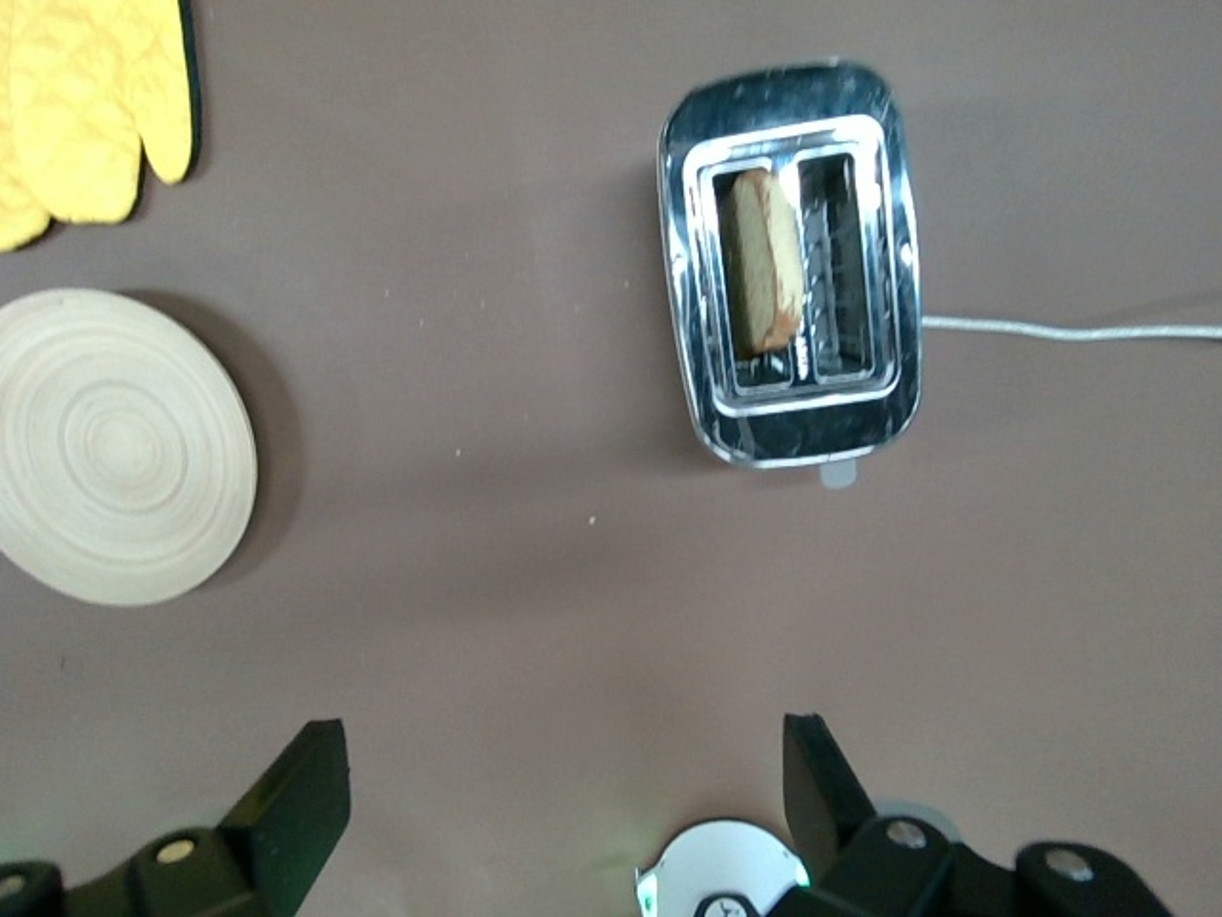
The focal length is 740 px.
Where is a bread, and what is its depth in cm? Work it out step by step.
Pixel: (766, 276)
Edges: (757, 168), (772, 349)
Size in pixels = sqrt((772 - 757)^2 + (349 - 168)^2) = 182 px
Actual size: about 10.8 cm
Distance = focal length * actual size / size in pixels = 740 * 10.8 / 182 = 43.9 cm
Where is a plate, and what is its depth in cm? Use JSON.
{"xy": [128, 467], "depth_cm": 71.0}
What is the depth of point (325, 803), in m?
0.138
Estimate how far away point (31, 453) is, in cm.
70.8
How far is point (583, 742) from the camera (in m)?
0.742
